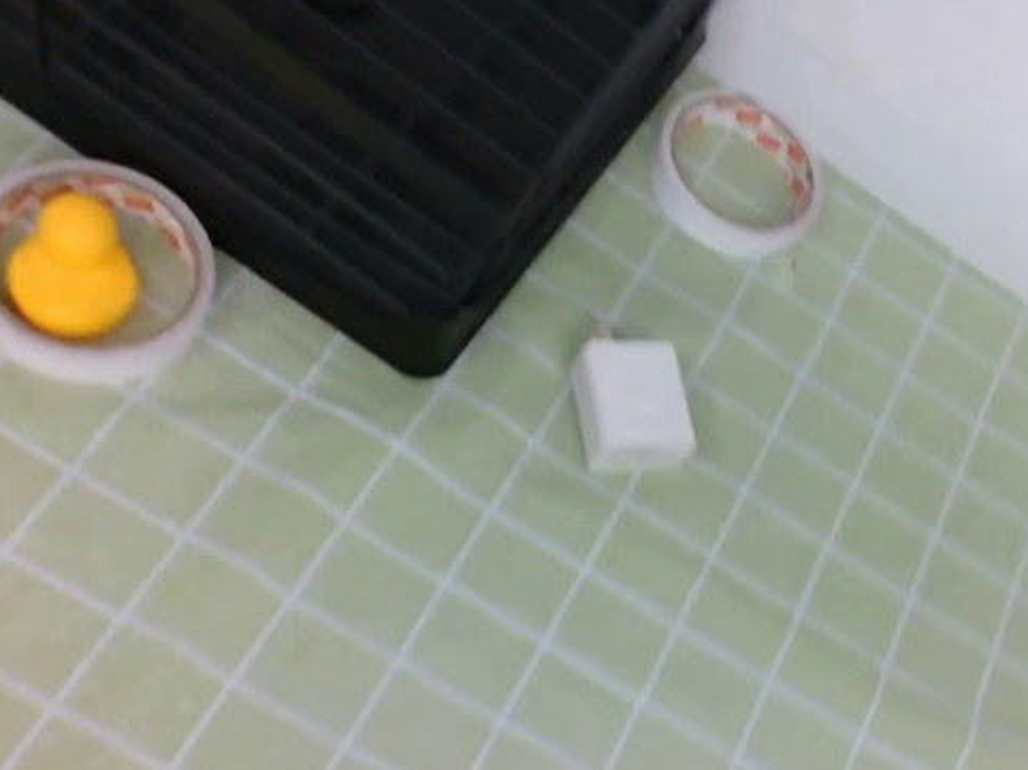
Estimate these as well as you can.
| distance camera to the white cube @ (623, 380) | 55.6cm |
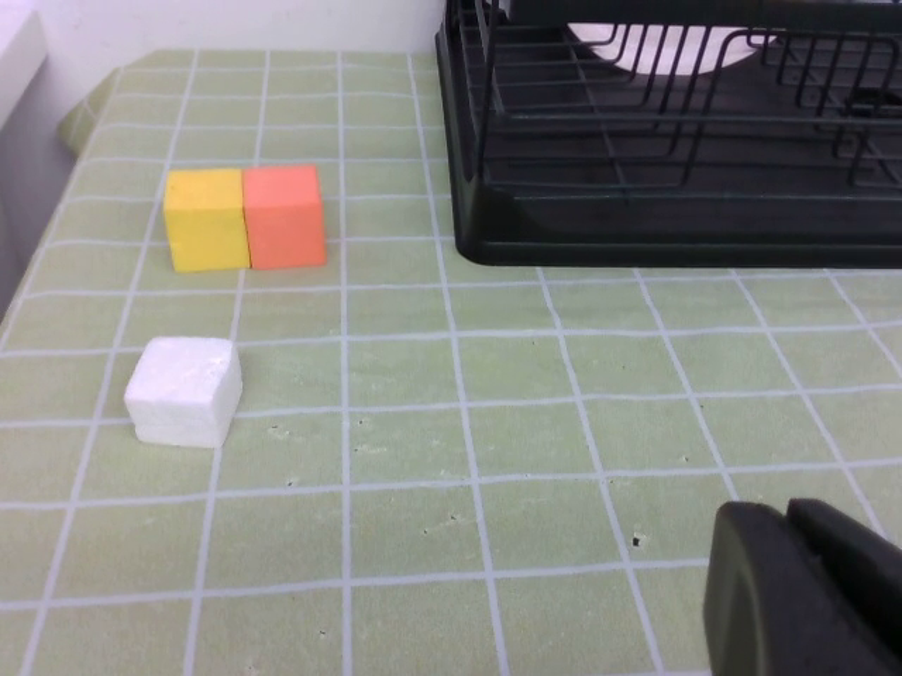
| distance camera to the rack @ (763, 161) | 47.3cm |
